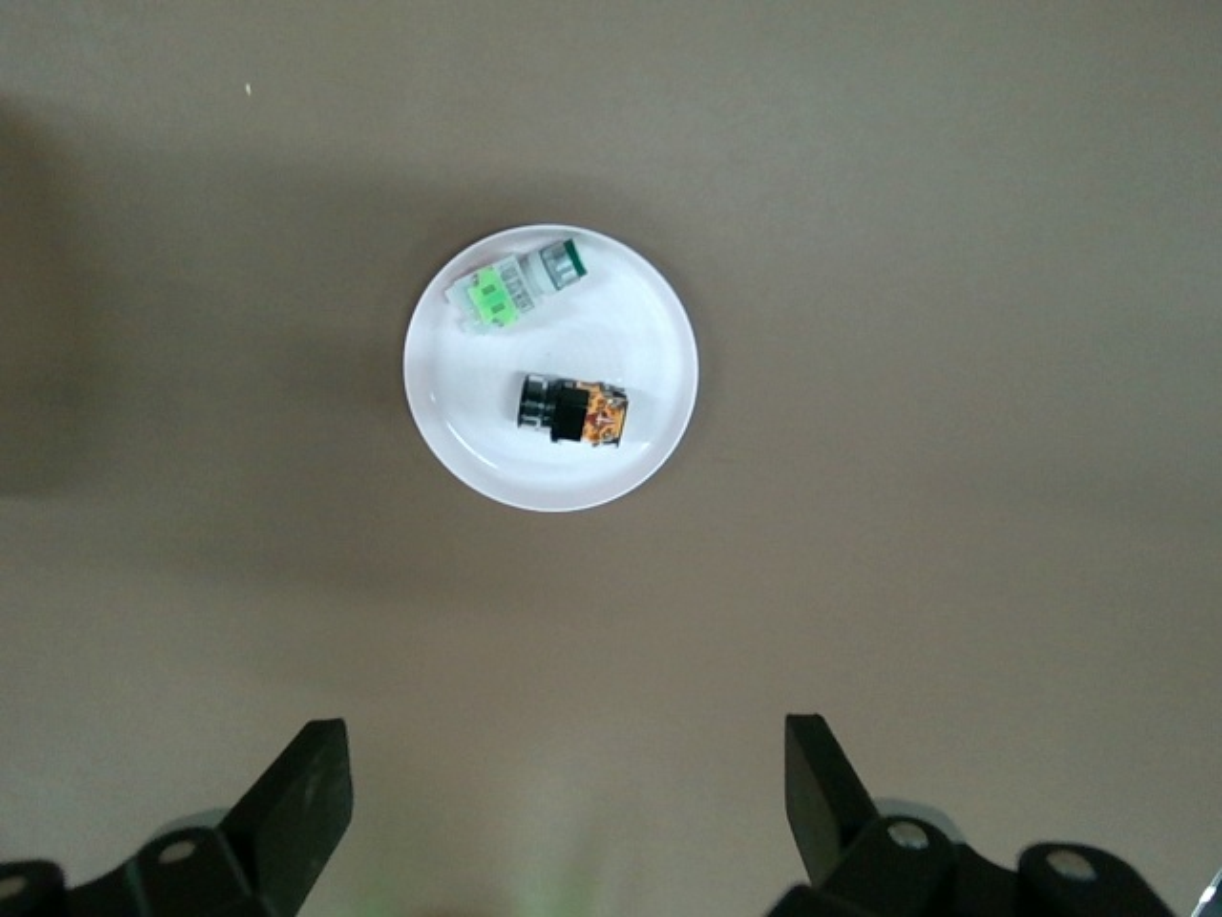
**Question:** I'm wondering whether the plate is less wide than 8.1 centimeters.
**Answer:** no

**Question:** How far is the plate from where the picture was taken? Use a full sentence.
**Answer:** From the viewpoint of this photo, the plate is 47.0 centimeters away.

